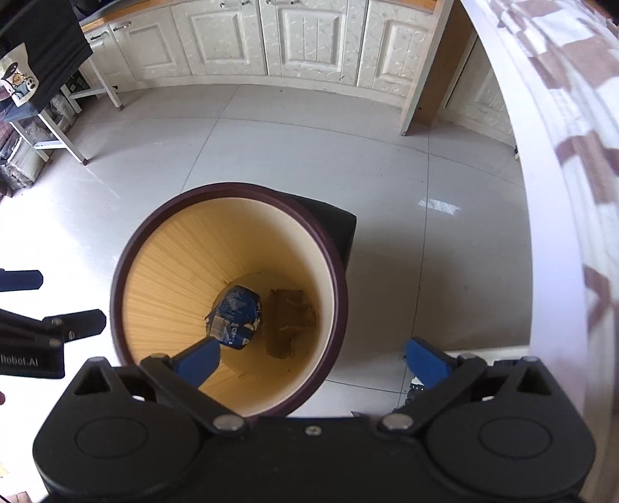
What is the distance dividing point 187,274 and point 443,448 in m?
0.390

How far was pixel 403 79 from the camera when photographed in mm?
829

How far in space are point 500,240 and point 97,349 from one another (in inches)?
54.21

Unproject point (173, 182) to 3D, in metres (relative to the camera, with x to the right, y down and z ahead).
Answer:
(-0.483, -0.294, 0.863)

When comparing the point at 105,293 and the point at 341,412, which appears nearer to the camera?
the point at 341,412

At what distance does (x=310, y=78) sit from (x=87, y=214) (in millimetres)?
1004

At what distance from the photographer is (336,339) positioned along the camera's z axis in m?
0.240

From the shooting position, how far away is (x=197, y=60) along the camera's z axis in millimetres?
865

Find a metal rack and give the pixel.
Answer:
(58, 127)

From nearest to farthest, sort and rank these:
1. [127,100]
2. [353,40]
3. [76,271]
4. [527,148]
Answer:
[527,148] < [353,40] < [76,271] < [127,100]

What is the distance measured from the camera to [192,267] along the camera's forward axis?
0.377 meters

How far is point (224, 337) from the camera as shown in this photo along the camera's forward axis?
0.440 meters

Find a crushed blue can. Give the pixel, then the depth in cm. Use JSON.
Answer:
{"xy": [234, 319], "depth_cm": 44.9}

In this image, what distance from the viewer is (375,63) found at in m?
0.790

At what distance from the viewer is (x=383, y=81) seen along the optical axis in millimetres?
859

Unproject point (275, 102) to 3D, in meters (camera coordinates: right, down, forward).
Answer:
(-0.154, -0.633, 0.961)

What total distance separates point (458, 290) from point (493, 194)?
1.330 feet

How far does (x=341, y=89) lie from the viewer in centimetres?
94.4

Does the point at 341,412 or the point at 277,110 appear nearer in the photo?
the point at 341,412
